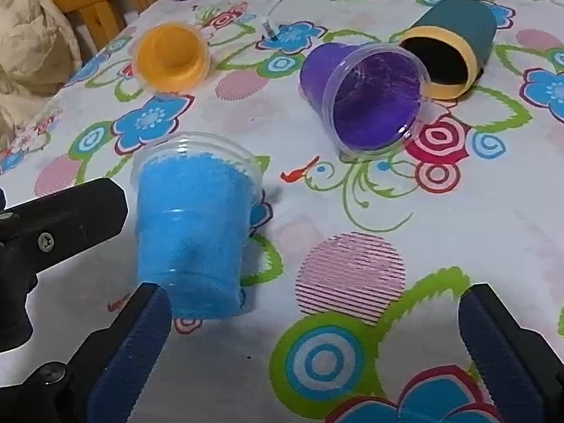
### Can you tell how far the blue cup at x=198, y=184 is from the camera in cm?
19.3 cm

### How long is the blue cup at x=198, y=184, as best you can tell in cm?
9.7 cm

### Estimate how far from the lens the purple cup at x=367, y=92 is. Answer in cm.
29.7 cm

